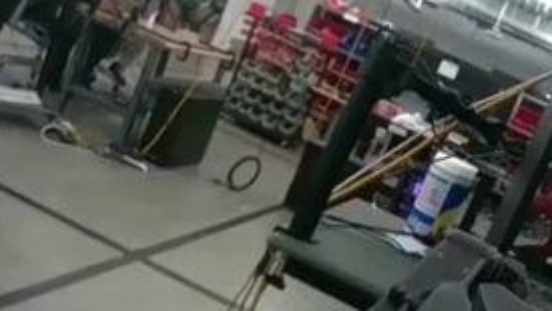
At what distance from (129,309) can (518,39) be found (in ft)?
10.67

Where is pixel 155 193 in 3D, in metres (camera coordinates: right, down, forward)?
(-0.638, 0.218, 3.809)

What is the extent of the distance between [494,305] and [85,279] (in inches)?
106.09

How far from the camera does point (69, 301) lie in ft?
8.03

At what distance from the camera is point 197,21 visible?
4975 mm

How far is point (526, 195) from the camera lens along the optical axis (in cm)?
106.9

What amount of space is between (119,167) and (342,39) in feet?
6.05

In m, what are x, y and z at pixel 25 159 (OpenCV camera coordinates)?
(-1.241, 0.031, 3.648)

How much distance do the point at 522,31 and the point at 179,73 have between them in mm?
2350

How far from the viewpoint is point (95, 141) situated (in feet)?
13.86

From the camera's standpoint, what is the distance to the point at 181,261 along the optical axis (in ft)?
10.04

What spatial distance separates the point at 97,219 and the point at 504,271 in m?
2.89

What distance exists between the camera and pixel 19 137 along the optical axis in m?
3.91

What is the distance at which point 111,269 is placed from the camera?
278.5 cm

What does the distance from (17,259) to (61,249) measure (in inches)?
8.86

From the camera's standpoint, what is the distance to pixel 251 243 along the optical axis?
3.53 metres

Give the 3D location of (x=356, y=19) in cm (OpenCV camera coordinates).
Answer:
(60.1, -99.2, 479.5)

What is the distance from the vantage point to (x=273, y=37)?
16.454 ft
